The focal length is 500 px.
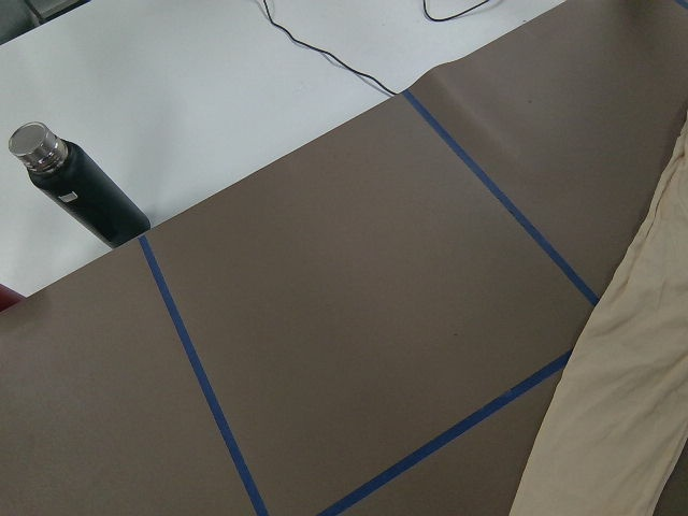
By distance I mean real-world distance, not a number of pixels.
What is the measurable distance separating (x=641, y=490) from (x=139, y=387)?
0.507 m

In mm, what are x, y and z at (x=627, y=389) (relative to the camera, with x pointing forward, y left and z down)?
(483, -274, 125)

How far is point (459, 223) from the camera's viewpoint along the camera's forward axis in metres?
0.587

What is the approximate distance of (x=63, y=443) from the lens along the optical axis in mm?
534

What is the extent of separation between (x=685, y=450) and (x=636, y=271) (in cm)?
18.0

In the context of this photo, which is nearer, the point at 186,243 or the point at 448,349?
the point at 448,349

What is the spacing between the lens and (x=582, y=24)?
696 mm

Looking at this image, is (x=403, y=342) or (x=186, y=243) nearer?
(x=403, y=342)

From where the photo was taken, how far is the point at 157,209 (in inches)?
30.86

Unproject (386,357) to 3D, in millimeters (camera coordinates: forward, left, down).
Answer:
(530, -44, 102)

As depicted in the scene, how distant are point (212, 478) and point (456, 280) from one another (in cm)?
32.8

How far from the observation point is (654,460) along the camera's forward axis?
1.492 ft

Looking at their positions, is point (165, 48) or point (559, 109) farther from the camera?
point (165, 48)

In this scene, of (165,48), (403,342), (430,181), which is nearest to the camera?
(403,342)

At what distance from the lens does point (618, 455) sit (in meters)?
0.460

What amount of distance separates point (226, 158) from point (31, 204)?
32.8 cm

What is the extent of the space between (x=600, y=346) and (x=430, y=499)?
22.7cm

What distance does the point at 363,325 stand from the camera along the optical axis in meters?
0.548

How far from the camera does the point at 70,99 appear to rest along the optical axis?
0.916 meters

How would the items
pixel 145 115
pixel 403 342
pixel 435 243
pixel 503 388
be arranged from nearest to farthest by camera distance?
pixel 503 388 → pixel 403 342 → pixel 435 243 → pixel 145 115

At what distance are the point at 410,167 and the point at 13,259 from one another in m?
0.622

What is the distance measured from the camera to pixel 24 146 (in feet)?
1.904

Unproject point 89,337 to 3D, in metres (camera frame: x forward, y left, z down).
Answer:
(0.585, 0.298, 0.089)
